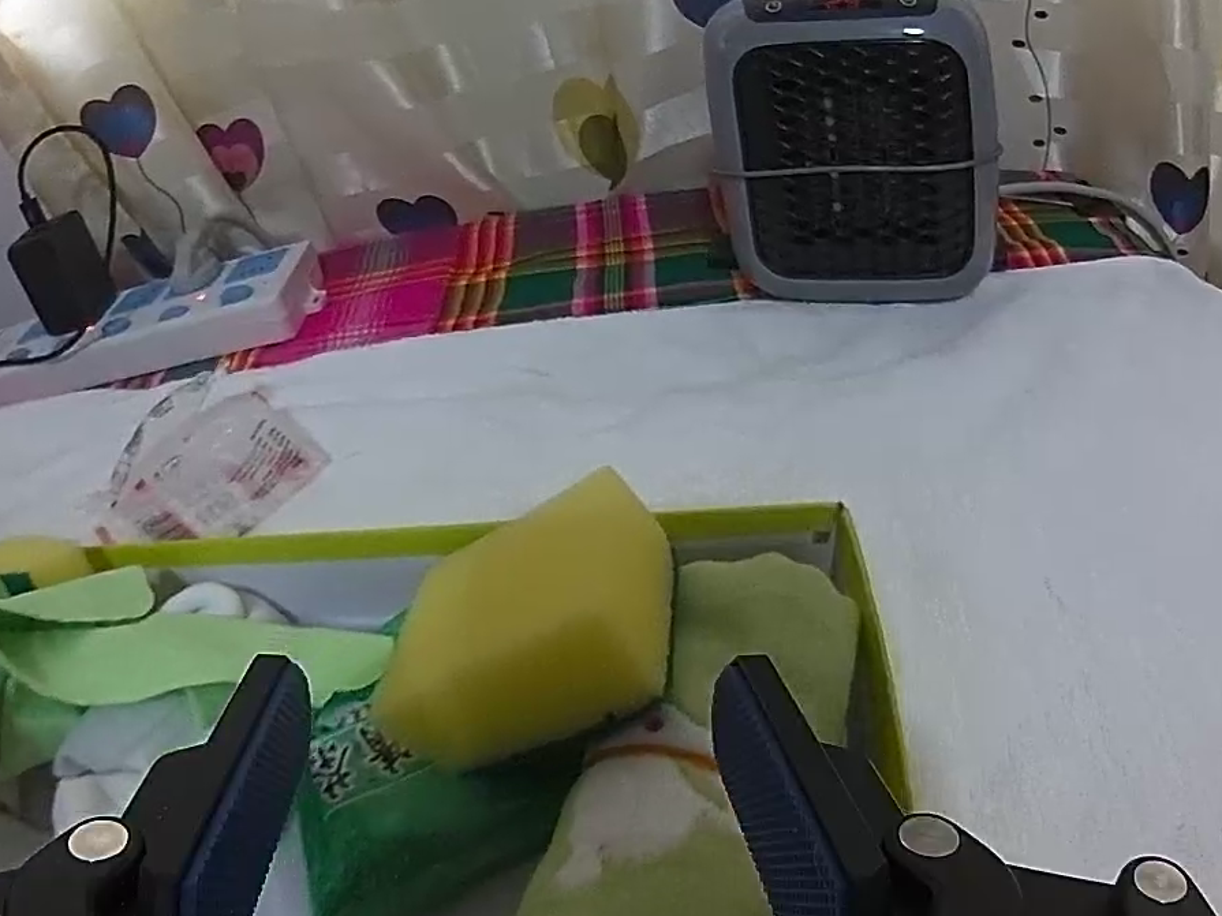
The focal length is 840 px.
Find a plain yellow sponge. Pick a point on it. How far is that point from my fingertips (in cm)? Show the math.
Where the fingertips would meet: pixel (510, 692), depth ≈ 12.9 cm
Plain yellow sponge: pixel (538, 624), depth ≈ 14.8 cm
Ahead = object depth - fingertip depth = 14.8 - 12.9 = 1.9 cm
Right of the fingertips ≈ 0.5 cm
Down from the fingertips ≈ -0.7 cm
Total distance = sqrt(ahead^2 + right^2 + down^2) = sqrt(1.9^2 + 0.5^2 + (-0.7)^2) = 2.1 cm
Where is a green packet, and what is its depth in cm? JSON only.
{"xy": [402, 802], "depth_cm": 16.3}
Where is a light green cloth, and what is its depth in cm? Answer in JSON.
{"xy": [101, 638], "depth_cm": 18.3}
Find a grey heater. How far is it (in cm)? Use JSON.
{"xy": [859, 146], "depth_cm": 27.8}
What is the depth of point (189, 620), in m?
0.193
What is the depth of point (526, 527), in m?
0.172
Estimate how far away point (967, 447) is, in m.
0.232
